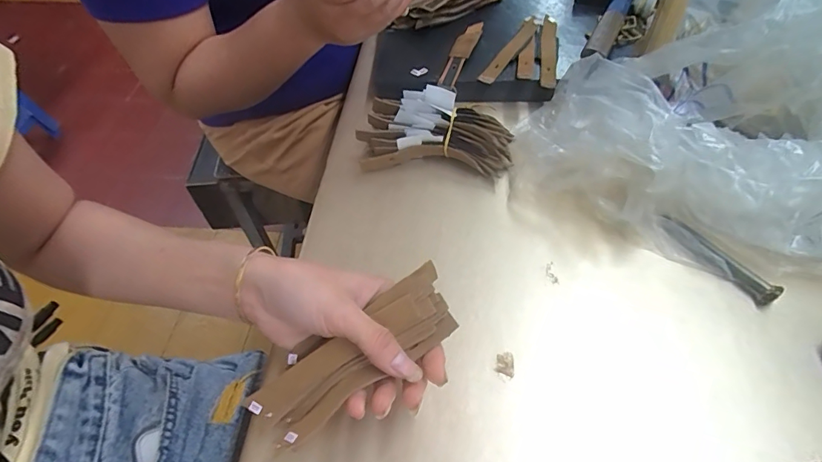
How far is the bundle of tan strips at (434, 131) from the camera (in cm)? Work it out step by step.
Edge pixels: (355, 131), (512, 140)
Real span ≈ 15.0 cm
Span in the image = √((512 - 355)² + (140 - 131)²) = 157 px
Focal length ≈ 450 px
Distance = focal length × real span / span in the image = 450 × 15.0 / 157 = 43.0 cm
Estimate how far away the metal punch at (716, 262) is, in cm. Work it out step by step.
Edge pixels: (659, 221), (777, 299)
Real span ≈ 11.1 cm
Span in the image = √((777 - 659)² + (299 - 221)²) = 141 px
Distance = focal length × real span / span in the image = 450 × 11.1 / 141 = 35.4 cm
